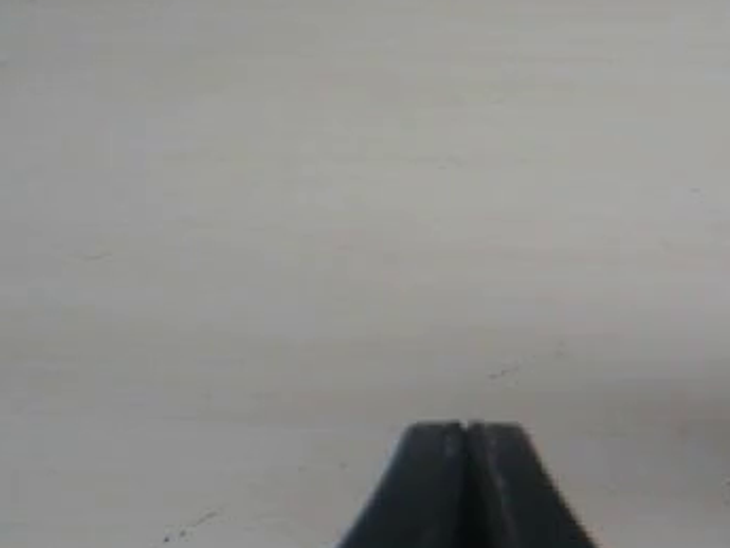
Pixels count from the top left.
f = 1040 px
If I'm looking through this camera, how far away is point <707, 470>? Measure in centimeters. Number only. 33.7
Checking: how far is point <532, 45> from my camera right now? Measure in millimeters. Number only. 588
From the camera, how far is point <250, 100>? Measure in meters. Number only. 0.553
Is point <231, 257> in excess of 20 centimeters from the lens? yep
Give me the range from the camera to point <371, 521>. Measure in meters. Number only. 0.094
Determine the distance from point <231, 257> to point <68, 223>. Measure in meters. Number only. 0.081
